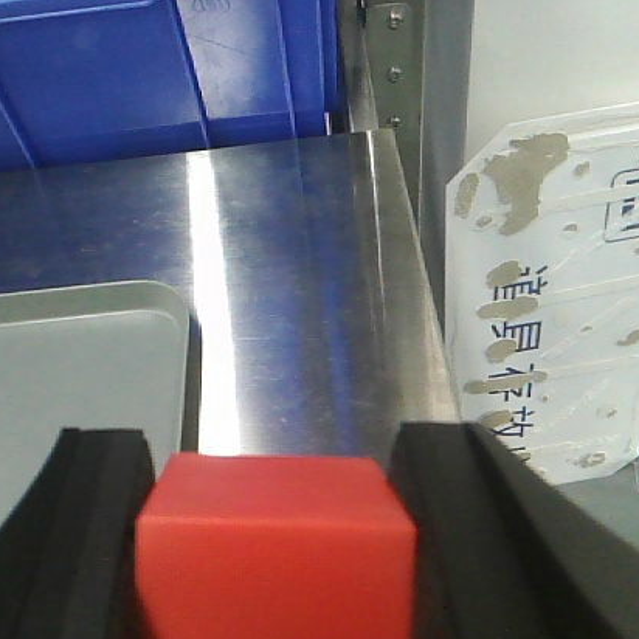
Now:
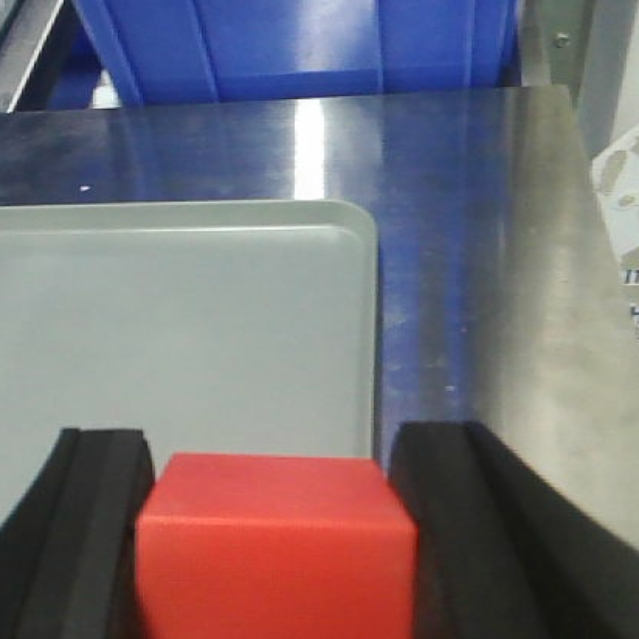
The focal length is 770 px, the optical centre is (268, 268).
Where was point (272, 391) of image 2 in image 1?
hidden
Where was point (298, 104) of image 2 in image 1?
[118, 167]
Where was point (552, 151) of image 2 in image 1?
[378, 203]
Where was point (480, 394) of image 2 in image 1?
hidden
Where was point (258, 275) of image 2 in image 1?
[67, 373]
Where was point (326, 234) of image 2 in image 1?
[139, 319]
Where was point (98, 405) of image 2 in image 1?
out of view
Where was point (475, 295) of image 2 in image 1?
[297, 376]
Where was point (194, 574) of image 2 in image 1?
moved
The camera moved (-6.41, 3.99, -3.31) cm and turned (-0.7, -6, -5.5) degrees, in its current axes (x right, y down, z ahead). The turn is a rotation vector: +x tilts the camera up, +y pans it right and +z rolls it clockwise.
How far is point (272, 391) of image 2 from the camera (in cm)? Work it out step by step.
Match in image 1: hidden, so can't triangulate
Estimated depth ≈ 40.5 cm
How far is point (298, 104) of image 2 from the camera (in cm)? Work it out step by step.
Match in image 1: (118, 167)
Lens distortion: small
Without the rotation = (118, 167) rotated by (0.7, 6, 5.5) degrees = (211, 149)
Shift in x = 211 - 298 = -87 px
Pixels from centre = 211 - 268 = -57 px
Depth = (focal length · move right - pixels from centre · move ahead) / shift = (770 · (-6.41) - (-57) · (-3.31)) / (-87) = (-4935.7 - 188.67) / (-87) = -5124.37 / (-87) = 58.9 cm
